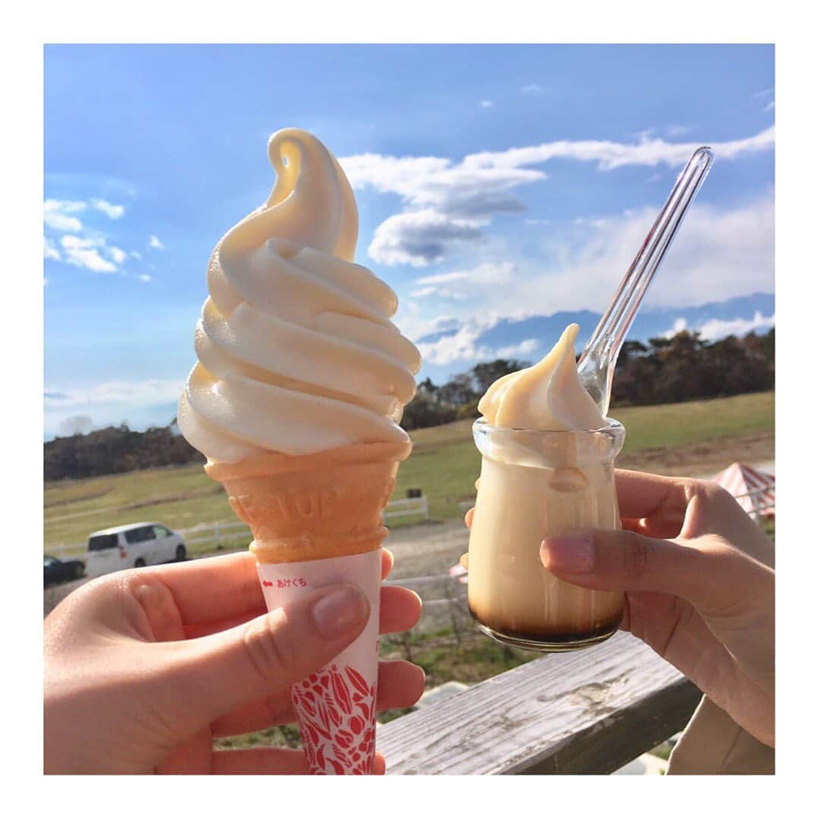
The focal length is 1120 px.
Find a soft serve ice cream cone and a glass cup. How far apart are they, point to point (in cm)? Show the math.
Soft serve ice cream cone: at (306, 418), depth: about 34.0 cm
Glass cup: at (521, 523), depth: about 35.0 cm
Difference in the image plane: about 7.4 cm
Depth difference = 35.0 - 34.0 = 1.0 cm
Straight-line distance = sqrt(difference in the image plane^2 + depth difference^2) = sqrt(7.4^2 + 1.0^2) = 7.5 cm
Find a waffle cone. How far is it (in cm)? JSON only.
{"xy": [313, 500], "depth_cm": 34.6}
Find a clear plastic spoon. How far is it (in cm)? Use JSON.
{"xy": [638, 280], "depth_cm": 36.9}
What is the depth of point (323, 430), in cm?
34.1
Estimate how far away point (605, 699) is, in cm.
37.0
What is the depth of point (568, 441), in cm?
35.0
